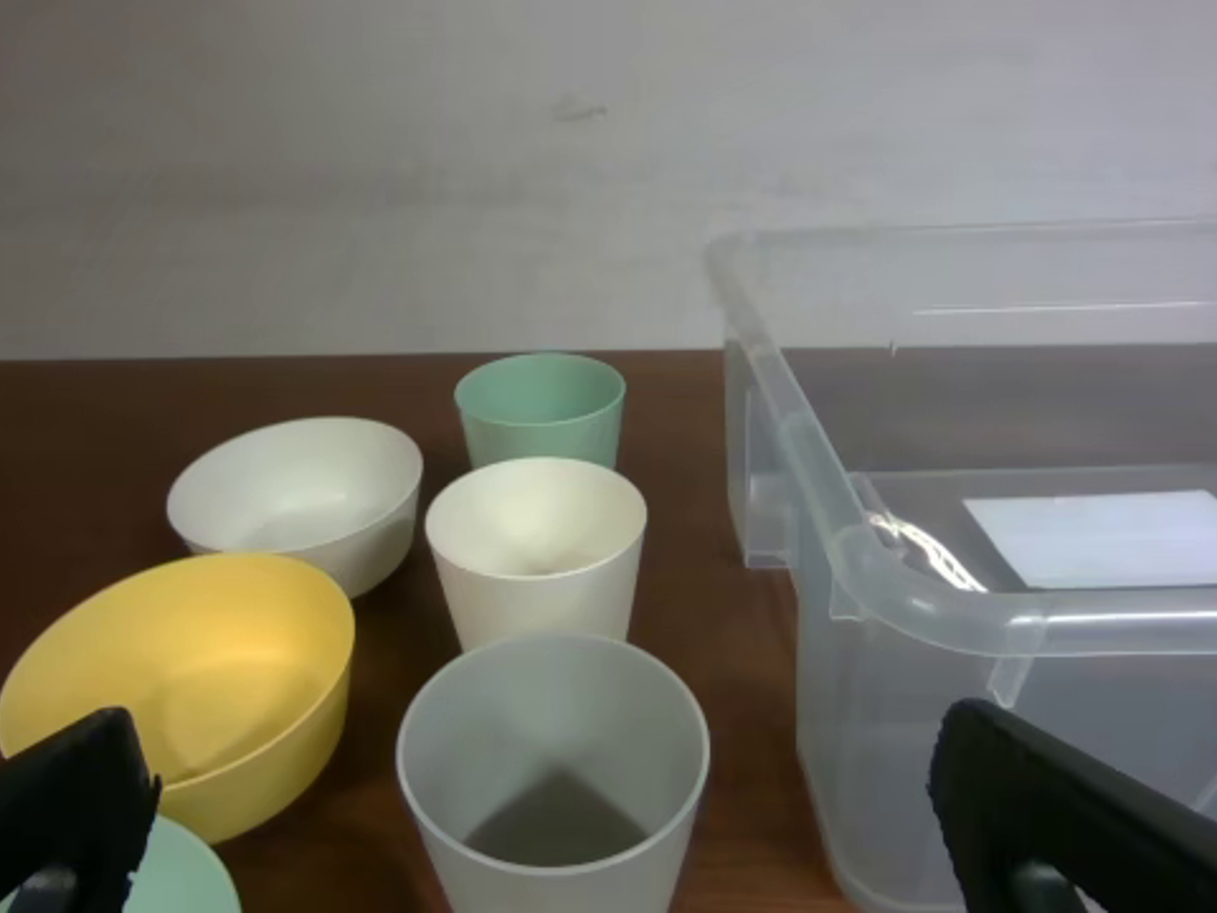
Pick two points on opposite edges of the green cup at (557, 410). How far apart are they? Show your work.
Real size ≈ 7.7 cm
Edges: (460, 410), (622, 410)
Size in the image = 622 − 460 = 162 px
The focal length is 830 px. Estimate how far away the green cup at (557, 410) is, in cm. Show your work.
Depth = focal length × real size / size in the image = 830 × 7.7 / 162 = 39.5 cm
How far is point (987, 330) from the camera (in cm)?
40.4
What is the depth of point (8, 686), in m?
0.279
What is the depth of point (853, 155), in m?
0.552
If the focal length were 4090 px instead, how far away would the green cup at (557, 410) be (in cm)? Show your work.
Depth = focal length × real size / size in the image = 4090 × 7.7 / 162 = 194.4 cm
